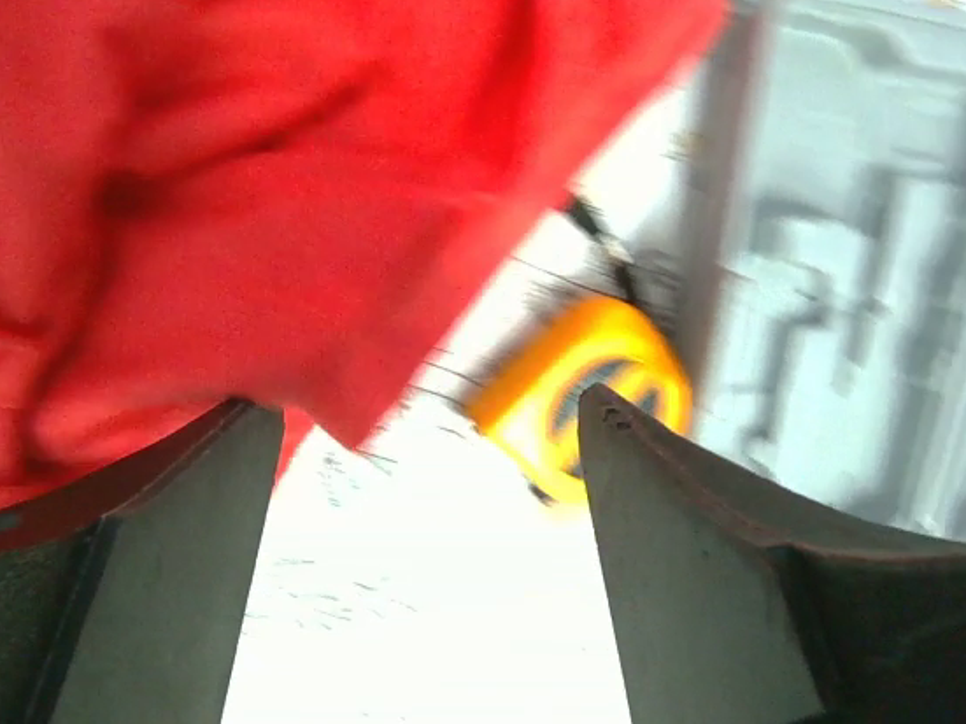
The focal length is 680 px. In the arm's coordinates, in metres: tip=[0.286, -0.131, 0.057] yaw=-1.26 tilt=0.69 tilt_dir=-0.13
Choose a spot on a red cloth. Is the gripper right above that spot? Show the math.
Red cloth: at (220, 137)
Spot straight below the gripper: (389, 355)
Error right in the image ≈ -0.038 m
Error up in the image ≈ 0.054 m
Image right, in the arm's axes = (cos(yaw), sin(yaw)) = (cos(-1.26), sin(-1.26)) = (0.306, -0.952)
Image up, in the arm's axes = (-sin(yaw), cos(yaw)) = (0.952, 0.306)
Move = error right · image right + error up · image up = -0.038 · (0.306, -0.952) + 0.054 · (0.952, 0.306) = (0.040, 0.053) m
Target = tip + move = (0.286, -0.131) + (0.040, 0.053) = (0.326, -0.078) m
Distance to move = √(0.040² + 0.053²) = 0.066 m
Lined up (within 0.02 m)? 0.066 ≥ 0.02, so no
